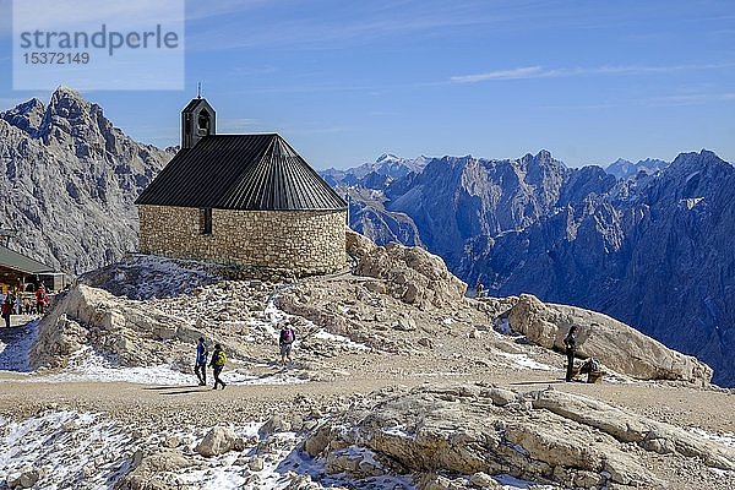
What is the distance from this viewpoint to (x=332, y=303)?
92.5 feet

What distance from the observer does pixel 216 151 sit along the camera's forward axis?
112ft

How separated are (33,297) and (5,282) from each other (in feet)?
16.8

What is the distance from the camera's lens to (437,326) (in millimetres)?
28953

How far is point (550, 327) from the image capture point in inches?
1142

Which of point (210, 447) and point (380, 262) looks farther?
point (380, 262)

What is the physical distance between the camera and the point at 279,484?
46.0 ft

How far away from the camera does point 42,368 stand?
2328cm

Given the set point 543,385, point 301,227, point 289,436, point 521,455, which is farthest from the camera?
point 301,227

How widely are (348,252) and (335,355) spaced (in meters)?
10.4

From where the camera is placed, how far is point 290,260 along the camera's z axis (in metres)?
30.0

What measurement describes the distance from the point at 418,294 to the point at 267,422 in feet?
50.5

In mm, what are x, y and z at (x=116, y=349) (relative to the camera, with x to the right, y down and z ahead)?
(-7221, 3019, 23344)

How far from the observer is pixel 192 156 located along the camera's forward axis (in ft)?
114

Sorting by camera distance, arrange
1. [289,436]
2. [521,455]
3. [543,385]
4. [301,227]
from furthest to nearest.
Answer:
[301,227] → [543,385] → [289,436] → [521,455]

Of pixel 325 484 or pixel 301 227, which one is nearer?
pixel 325 484

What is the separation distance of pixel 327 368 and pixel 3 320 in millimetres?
15159

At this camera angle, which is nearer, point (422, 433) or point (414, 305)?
point (422, 433)

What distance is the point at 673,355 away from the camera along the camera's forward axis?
28328 mm

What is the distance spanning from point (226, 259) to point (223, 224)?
130 centimetres

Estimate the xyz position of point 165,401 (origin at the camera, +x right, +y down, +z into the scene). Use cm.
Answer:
(-463, 359, 1862)

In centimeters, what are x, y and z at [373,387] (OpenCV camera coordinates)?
(13, 343, 1947)

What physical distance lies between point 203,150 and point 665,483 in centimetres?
2633
